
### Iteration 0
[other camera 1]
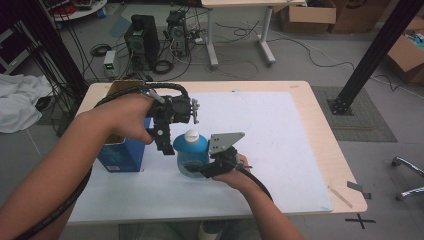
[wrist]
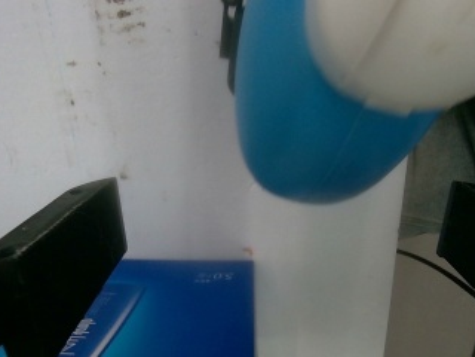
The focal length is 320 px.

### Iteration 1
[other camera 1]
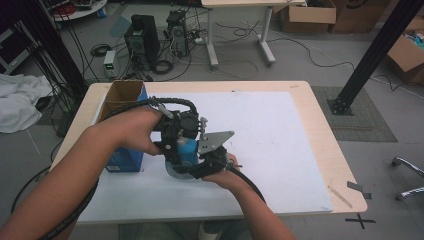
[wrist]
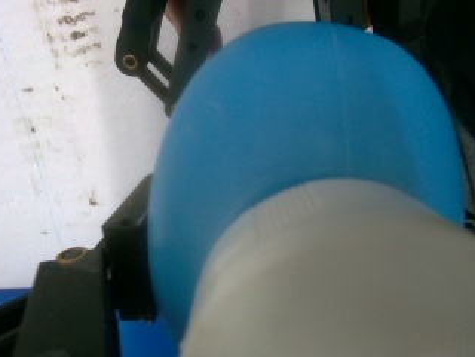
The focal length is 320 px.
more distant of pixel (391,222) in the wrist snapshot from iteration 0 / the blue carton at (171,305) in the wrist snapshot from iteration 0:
Pixel (391,222) in the wrist snapshot from iteration 0

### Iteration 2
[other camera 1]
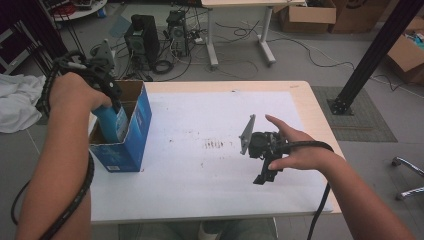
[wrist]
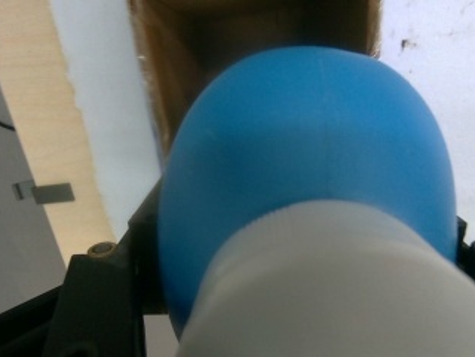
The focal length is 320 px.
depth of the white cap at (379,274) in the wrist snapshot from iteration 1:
5.1 centimetres
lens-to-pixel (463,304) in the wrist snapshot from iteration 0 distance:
104.2 centimetres
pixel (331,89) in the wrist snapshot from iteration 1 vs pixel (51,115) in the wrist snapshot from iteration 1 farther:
Pixel (51,115) in the wrist snapshot from iteration 1
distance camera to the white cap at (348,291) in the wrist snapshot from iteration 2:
4.7 centimetres
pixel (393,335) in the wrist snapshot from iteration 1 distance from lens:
4.6 centimetres
